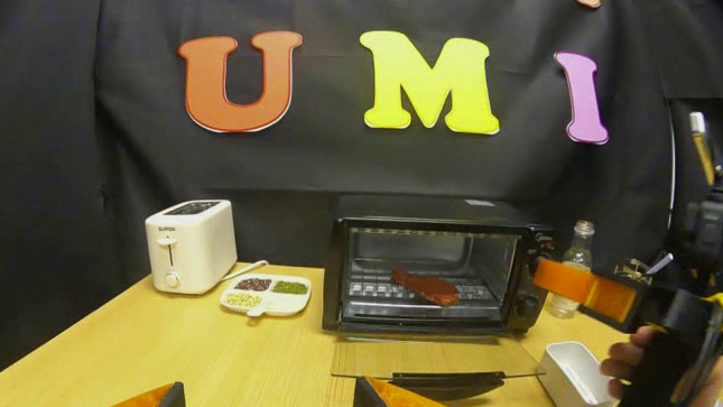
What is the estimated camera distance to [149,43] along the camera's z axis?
675 millimetres

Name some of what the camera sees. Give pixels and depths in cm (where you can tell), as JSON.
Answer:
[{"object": "small white tray", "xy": [572, 381]}, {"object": "white toaster", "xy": [191, 244], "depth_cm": 52.5}, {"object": "black electric oven", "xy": [426, 278], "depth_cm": 54.0}]

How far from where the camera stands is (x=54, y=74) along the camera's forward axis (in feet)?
1.669

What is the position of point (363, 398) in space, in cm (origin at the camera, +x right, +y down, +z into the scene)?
(0.5, 8.7, 12.4)

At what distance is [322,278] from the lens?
0.699 meters

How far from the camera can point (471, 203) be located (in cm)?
62.3

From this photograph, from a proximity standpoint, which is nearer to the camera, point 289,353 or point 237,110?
point 289,353

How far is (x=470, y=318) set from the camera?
1.563ft

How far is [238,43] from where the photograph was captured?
0.730m

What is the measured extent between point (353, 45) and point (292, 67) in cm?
15.8

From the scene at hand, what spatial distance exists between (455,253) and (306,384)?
421 millimetres

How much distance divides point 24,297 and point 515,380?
2.992 ft

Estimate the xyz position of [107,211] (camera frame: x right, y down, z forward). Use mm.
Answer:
(-607, 10, 706)

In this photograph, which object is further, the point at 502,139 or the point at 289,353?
the point at 502,139

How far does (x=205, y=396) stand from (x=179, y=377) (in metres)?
0.050

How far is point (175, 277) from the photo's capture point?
52.9 cm

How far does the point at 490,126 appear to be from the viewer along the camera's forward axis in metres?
0.816

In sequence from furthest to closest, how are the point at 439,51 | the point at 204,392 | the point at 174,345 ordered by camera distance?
the point at 439,51 > the point at 174,345 > the point at 204,392
